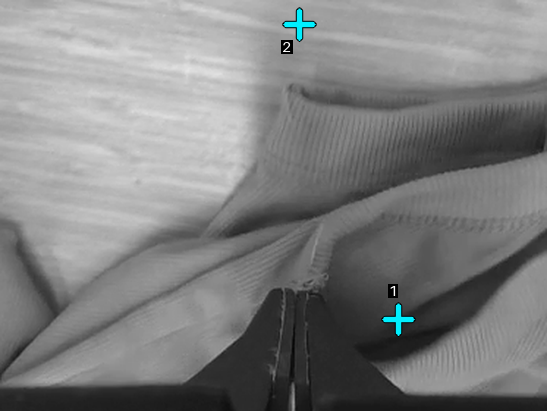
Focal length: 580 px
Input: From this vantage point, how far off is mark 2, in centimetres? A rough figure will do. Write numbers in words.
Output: Seventeen centimetres
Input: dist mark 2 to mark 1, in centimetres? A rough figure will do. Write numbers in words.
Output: Nine centimetres
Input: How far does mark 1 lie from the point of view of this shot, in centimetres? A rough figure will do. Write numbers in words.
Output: Seventeen centimetres
